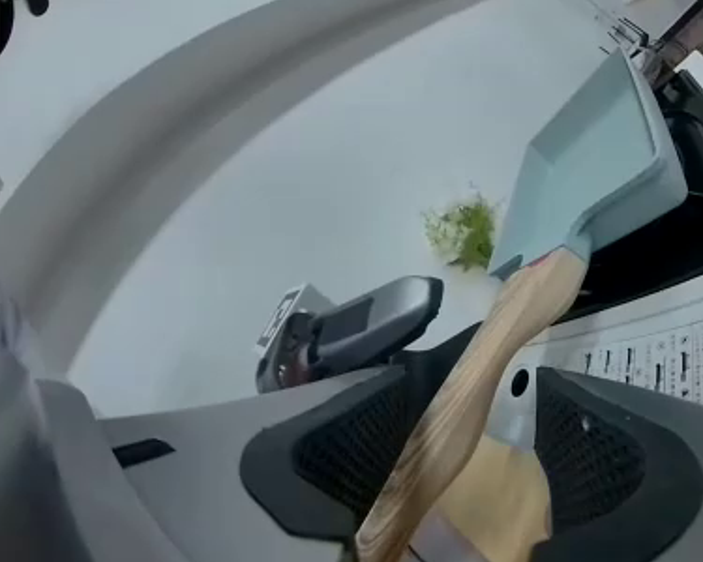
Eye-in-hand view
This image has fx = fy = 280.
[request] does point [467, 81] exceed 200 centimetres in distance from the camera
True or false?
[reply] False.
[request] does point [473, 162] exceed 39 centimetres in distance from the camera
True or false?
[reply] True.
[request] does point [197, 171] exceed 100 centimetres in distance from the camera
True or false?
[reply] False.
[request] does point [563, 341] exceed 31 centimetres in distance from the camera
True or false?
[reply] False.
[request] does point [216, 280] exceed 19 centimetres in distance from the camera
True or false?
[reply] True.
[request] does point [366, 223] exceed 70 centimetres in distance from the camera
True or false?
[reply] False.
